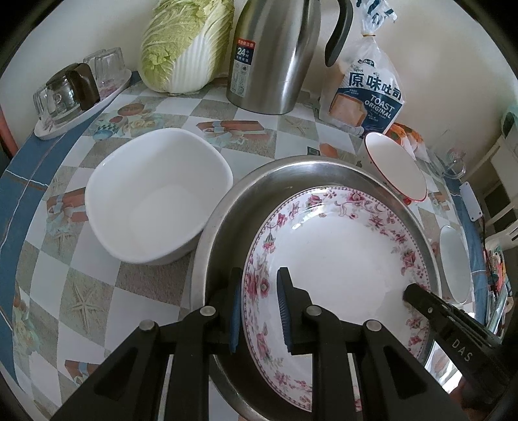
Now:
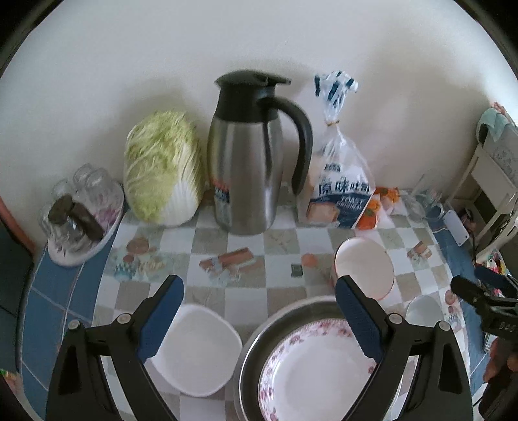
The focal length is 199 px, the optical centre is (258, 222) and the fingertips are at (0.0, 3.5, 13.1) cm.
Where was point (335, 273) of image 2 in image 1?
[365, 152]
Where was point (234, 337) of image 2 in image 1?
[225, 176]
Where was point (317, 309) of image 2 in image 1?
[347, 176]
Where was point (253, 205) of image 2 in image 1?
[275, 72]
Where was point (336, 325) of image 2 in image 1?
[369, 206]
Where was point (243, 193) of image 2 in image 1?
[270, 53]
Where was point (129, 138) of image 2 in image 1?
out of view
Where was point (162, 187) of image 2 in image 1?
[182, 34]
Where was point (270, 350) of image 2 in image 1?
[277, 203]
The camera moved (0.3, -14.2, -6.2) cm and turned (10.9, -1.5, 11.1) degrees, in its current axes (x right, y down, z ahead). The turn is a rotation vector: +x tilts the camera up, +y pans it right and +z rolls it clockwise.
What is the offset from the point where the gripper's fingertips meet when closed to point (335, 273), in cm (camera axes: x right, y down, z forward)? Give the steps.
Same point in image 1: (365, 152)
Lens distortion: too large to triangulate
Depth ~ 27.4 cm
Right of the camera ~ 11.4 cm
Down from the camera ~ 7.6 cm
From the fingertips = (right, down, depth) - fingertips = (11.4, 7.6, 27.4) - (0.0, 3.5, 13.1) = (11.4, 4.1, 14.3) cm
If I closed now, would that point be between the fingertips? no
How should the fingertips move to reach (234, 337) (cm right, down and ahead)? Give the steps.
Same point in image 1: (225, 176)
Lens distortion: too large to triangulate
Depth ~ 21.1 cm
Right of the camera ~ -2.9 cm
Down from the camera ~ 14.0 cm
From the fingertips = (right, down, depth) - fingertips = (-2.9, 14.0, 21.1) - (0.0, 3.5, 13.1) = (-2.9, 10.5, 8.0) cm
If I closed now, would that point be between the fingertips? no
